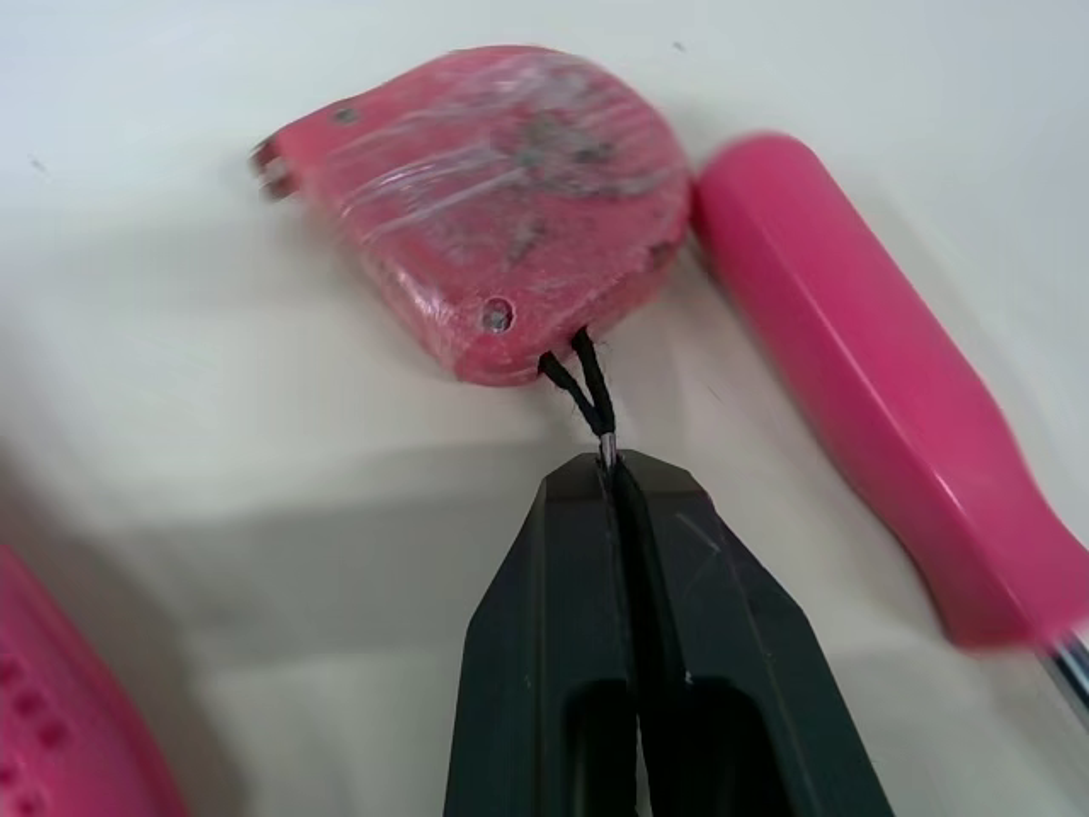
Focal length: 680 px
Prompt: width check, the pink tape measure vs 9.3 centimeters: is it wider
Format: JSON
Response: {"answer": false}

